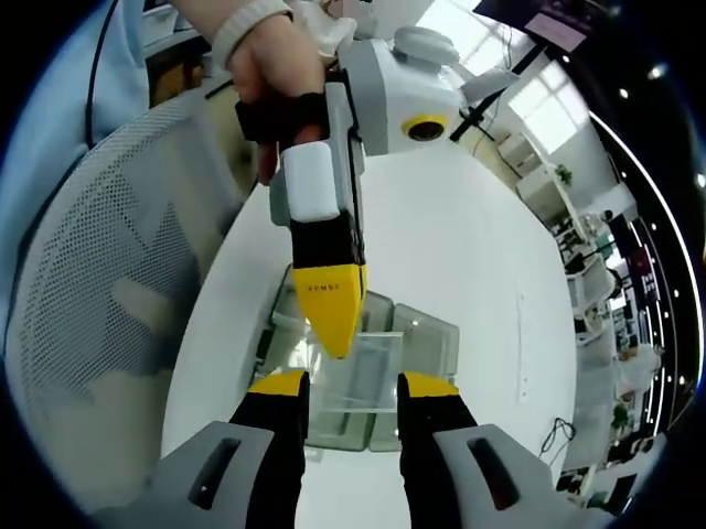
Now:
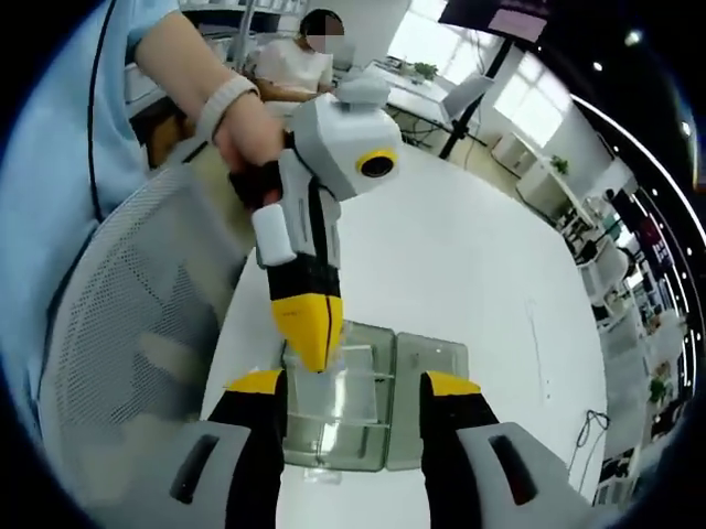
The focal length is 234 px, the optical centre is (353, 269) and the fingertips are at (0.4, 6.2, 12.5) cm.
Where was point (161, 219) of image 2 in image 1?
[158, 150]
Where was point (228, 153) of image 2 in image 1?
[247, 78]
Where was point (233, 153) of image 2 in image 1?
[254, 78]
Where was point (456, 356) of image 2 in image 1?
[447, 338]
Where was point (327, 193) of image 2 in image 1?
[358, 145]
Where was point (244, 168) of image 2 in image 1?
[267, 96]
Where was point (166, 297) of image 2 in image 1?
[149, 237]
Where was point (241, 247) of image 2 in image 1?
[238, 192]
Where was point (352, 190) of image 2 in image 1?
[386, 147]
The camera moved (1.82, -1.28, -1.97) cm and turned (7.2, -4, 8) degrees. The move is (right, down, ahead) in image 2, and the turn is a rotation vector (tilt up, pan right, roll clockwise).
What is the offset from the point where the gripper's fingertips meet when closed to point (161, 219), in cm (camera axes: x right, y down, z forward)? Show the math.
Same point in image 1: (158, 150)
Lens distortion: too large to triangulate
Depth by eye ≈ 17.0 cm
Right of the camera ≈ -19.1 cm
Down from the camera ≈ -4.9 cm
From the fingertips = (right, down, depth) − fingertips = (-19.1, -4.9, 17.0) − (0.4, 6.2, 12.5) = (-19.5, -11.1, 4.5) cm
Is that point where the fingertips would close? no
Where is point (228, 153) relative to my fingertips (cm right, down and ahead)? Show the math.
Same point in image 1: (247, 78)
Lens distortion: too large to triangulate
Depth by eye ≈ 14.7 cm
Right of the camera ≈ -9.7 cm
Down from the camera ≈ -9.0 cm
From the fingertips = (right, down, depth) − fingertips = (-9.7, -9.0, 14.7) − (0.4, 6.2, 12.5) = (-10.1, -15.2, 2.2) cm
Is that point where the fingertips would close? no
